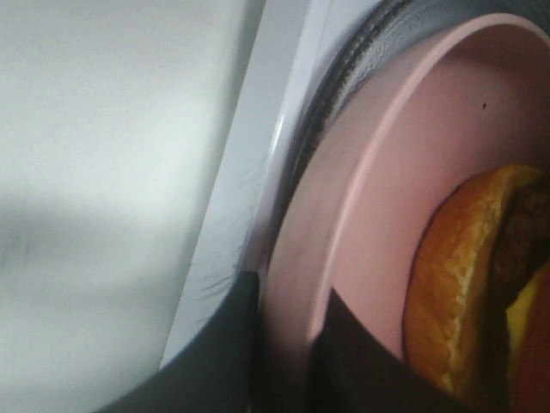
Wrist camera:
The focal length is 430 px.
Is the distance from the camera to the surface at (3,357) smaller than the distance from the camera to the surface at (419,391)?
nope

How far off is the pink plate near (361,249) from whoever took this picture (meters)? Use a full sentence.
From the viewpoint of this photo, the pink plate near (361,249) is 0.155 m away.

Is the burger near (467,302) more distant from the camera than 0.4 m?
nope

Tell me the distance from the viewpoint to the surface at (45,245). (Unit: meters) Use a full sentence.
The distance from the camera to the surface at (45,245) is 0.142 m.

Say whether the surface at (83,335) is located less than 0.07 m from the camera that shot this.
nope

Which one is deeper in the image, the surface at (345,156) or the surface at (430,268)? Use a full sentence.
From the camera's viewpoint, the farther of the surface at (430,268) and the surface at (345,156) is the surface at (430,268).

